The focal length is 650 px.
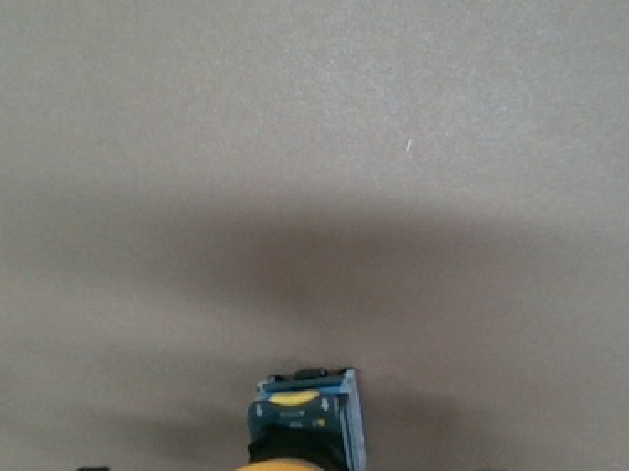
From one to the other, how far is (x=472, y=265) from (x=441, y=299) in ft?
0.05

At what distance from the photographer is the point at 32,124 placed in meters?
0.21

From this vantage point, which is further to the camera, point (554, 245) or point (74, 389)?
point (74, 389)

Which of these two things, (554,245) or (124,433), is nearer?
(554,245)

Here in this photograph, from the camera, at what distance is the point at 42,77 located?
0.21 m

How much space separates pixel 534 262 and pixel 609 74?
0.200 ft

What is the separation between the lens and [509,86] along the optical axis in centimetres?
19.5

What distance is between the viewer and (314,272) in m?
0.21

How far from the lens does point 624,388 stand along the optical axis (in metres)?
0.20

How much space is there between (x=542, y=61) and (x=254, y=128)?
0.09 m

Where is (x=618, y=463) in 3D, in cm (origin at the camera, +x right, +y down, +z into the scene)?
(9.9, 7.4, 20.3)

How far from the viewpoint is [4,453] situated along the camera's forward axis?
225 millimetres

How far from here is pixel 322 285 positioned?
0.21 meters

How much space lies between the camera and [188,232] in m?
0.21

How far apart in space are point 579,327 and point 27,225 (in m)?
0.18

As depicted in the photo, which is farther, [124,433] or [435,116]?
[124,433]

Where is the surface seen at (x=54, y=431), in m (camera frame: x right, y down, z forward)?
(-0.088, 0.067, 0.222)

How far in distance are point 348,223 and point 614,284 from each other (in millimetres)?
86

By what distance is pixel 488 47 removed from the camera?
0.20 m

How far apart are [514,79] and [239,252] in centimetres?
10.1

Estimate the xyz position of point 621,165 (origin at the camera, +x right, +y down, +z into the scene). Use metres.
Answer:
(0.094, -0.022, 0.194)
